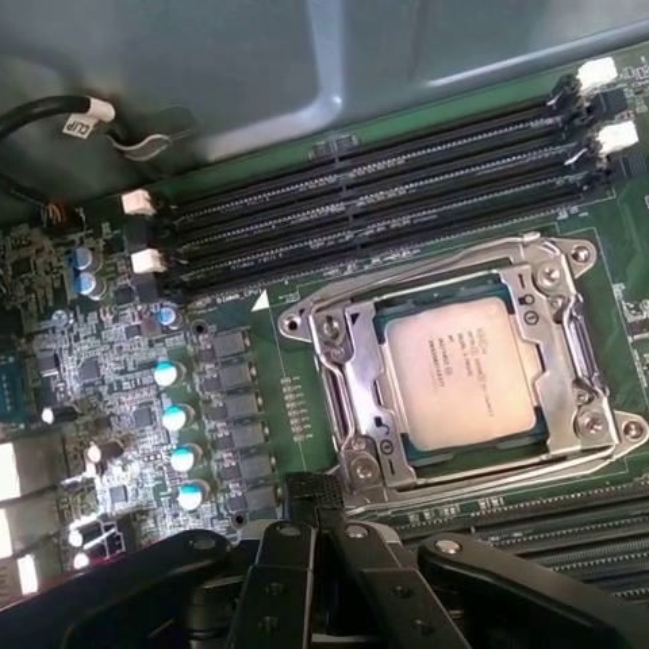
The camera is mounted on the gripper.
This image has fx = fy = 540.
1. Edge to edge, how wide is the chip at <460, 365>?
Around 4.5 cm across.
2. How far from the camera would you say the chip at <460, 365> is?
The depth is 16.3 cm.
